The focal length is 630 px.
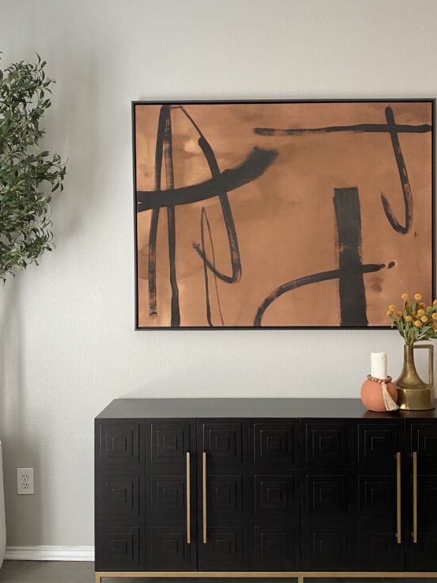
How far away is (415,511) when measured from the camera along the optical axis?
232cm

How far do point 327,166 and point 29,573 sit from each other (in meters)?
2.18

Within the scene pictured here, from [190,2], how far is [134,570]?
2367mm

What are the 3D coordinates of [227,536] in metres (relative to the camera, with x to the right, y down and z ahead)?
(0.03, 0.93, 2.35)

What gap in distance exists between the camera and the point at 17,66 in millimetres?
2533

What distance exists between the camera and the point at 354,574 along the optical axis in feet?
7.67

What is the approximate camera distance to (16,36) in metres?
2.78

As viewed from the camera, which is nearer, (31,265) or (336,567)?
(336,567)

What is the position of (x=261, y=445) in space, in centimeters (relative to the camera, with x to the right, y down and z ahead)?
(16, 58, 236)

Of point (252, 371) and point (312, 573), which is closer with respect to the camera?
point (312, 573)

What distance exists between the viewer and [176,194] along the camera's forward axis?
274cm

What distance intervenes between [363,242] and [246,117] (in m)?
0.74

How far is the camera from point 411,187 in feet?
8.95

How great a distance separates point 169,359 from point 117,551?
83cm

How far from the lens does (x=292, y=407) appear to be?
257 cm

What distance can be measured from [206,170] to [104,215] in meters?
0.50

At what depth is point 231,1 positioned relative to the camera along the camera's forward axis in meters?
2.76

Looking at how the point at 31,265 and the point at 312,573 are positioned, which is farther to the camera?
the point at 31,265

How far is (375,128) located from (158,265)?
1.11 m

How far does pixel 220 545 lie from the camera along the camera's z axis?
2350mm

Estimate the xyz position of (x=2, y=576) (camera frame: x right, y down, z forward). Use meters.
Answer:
(-0.92, 1.21, 2.63)
